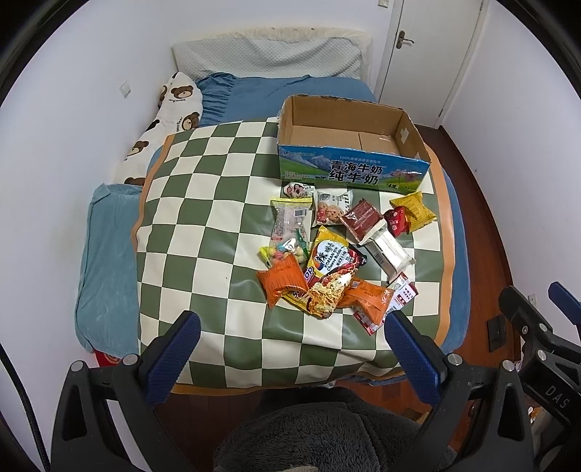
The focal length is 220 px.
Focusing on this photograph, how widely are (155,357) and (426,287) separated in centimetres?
41.9

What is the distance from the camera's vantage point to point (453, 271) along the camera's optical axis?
1.192ft

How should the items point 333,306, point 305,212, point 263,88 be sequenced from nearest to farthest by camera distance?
point 333,306 < point 305,212 < point 263,88

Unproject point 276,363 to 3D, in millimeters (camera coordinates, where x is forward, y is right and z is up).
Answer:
(357, -26, -212)

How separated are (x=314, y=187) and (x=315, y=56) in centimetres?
149.7

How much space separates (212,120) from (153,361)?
1353 millimetres

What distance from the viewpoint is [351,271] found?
14.05 inches

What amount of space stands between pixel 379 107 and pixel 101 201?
1.08 meters

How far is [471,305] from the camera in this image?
42.88 inches

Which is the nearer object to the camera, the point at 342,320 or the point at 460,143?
the point at 342,320

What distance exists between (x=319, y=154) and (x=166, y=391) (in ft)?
1.22

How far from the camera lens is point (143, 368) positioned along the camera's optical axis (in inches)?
2.47

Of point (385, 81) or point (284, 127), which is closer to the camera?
point (284, 127)

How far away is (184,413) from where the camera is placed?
0.86 meters

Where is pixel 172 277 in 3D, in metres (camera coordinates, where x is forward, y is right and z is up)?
(0.382, -0.227, -0.064)

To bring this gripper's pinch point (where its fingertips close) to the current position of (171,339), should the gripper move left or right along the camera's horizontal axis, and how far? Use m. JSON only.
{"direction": "left", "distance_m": 0.053}

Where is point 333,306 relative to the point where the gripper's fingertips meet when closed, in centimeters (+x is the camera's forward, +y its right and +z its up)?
(21.6, 6.9, -6.5)

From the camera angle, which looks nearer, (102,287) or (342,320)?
(342,320)

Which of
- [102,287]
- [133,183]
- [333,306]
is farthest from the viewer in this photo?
[133,183]

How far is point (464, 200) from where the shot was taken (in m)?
1.46

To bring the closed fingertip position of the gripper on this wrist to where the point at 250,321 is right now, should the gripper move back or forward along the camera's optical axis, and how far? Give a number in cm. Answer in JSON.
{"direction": "forward", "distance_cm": 23.1}

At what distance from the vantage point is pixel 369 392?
2.848 ft

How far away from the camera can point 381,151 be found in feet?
1.59

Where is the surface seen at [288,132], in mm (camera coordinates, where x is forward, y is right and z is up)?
(486, -5, 268)

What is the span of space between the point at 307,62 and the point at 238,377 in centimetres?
184.7

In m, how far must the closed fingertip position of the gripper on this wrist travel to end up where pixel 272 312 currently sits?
0.25

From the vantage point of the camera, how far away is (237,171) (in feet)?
1.62
